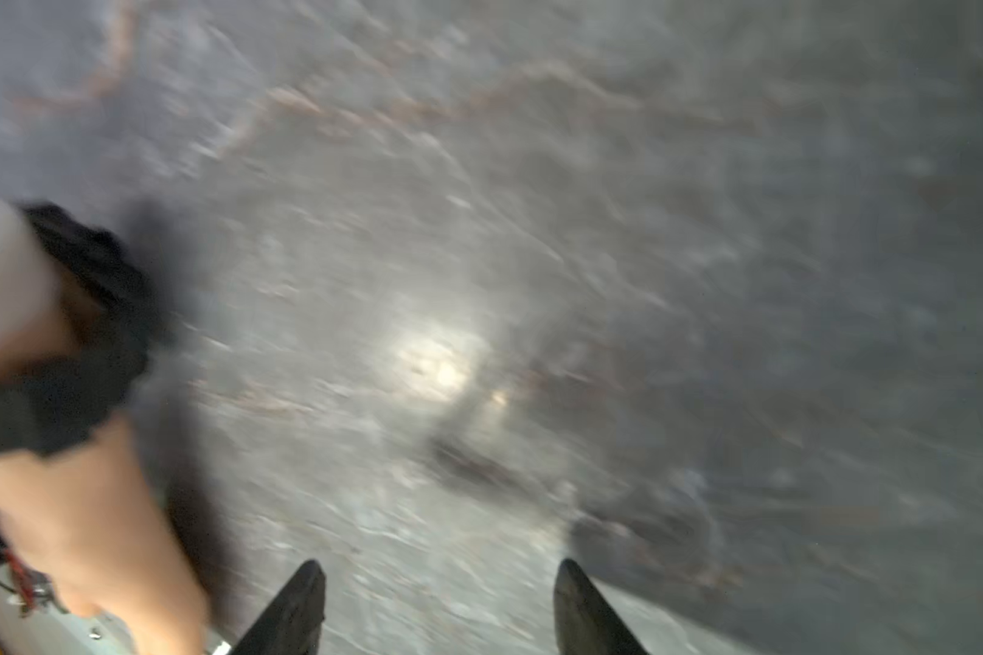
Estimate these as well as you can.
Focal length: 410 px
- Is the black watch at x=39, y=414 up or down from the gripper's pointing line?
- Up.
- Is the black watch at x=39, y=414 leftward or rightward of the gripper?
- Left.
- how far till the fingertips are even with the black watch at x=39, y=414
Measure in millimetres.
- Approximately 23 mm.
